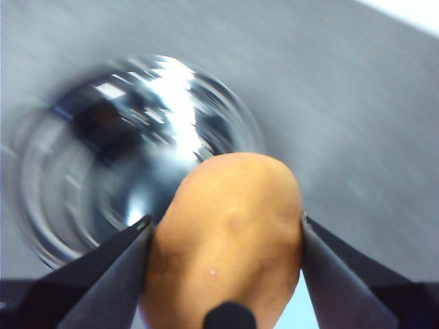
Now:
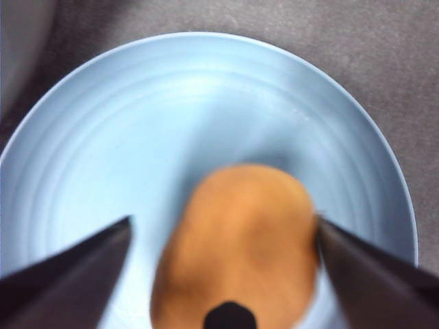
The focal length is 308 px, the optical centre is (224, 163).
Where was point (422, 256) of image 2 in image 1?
out of view
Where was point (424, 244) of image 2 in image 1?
out of view
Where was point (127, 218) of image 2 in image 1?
on the gripper
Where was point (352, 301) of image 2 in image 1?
on the gripper
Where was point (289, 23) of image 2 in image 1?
hidden
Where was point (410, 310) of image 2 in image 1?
on the gripper
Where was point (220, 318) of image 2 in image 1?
on the gripper
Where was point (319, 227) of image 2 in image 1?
on the gripper
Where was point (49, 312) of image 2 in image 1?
on the gripper
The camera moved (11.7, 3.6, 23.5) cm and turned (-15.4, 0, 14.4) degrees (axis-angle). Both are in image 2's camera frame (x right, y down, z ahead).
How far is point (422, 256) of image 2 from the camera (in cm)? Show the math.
Match in image 1: out of view, so can't triangulate
Depth by eye ≈ 16.2 cm
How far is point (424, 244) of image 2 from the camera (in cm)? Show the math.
Match in image 1: out of view, so can't triangulate
Depth by eye ≈ 16.2 cm
